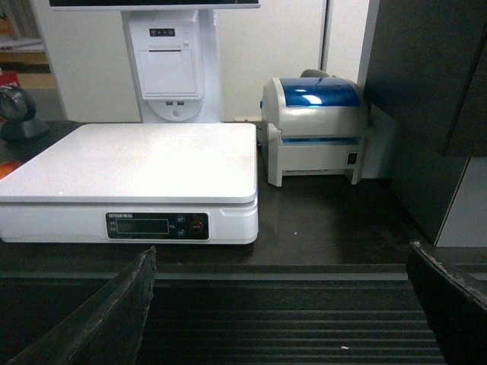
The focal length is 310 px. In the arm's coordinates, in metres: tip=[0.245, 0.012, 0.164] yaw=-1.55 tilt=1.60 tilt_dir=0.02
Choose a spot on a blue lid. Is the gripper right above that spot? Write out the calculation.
Blue lid: at (316, 129)
Going straight down, the gripper lands: below the picture
Error right in the picture ~ 0.096 m
Error up in the picture ~ 0.421 m
Picture right, in the arm's axes = (cos(yaw), sin(yaw)) = (cos(-1.55), sin(-1.55)) = (0.021, -1.000)
Picture up, in the arm's axes = (-sin(yaw), cos(yaw)) = (1.000, 0.021)
Move = error right * picture right + error up * picture up = 0.096 * (0.021, -1.000) + 0.421 * (1.000, 0.021) = (0.423, -0.087) m
Target = tip + move = (0.245, 0.012) + (0.423, -0.087) = (0.668, -0.075) m
Distance to move = sqrt(0.423**2 + (-0.087)**2) = 0.432 m
Lined up (within 0.02 m)? 0.432 >= 0.02, so no
